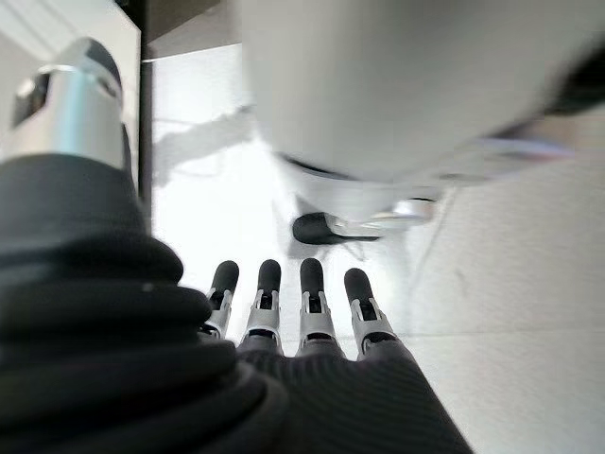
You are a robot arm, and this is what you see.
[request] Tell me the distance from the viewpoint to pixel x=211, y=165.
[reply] approximately 0.635 meters
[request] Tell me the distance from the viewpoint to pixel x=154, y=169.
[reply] approximately 0.636 meters
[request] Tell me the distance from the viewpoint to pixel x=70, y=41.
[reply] approximately 0.471 meters
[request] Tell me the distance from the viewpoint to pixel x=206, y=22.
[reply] approximately 0.711 meters
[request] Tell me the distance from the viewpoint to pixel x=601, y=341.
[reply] approximately 0.522 meters
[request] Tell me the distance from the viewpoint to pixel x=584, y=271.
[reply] approximately 0.550 meters
